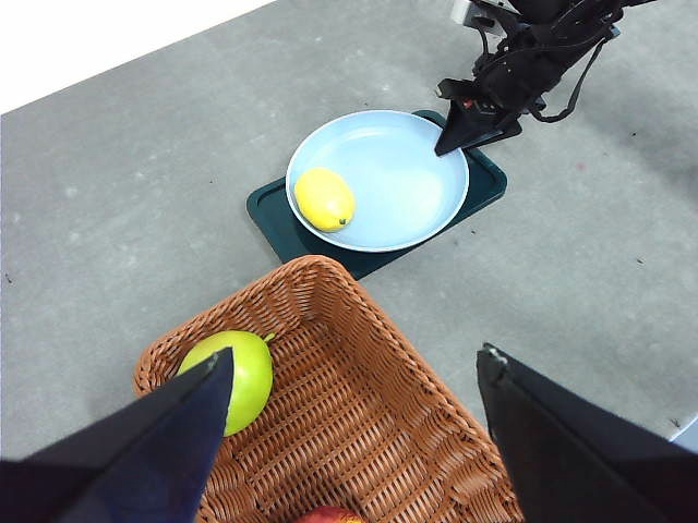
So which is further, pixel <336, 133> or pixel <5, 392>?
I'd go with pixel <336, 133>.
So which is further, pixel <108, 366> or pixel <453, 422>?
I'd go with pixel <108, 366>.
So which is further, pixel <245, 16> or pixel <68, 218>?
I'd go with pixel <245, 16>.
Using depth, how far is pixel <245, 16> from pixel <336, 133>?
Looks like 13.1 in.
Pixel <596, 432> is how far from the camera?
Somewhere near 2.7 in.
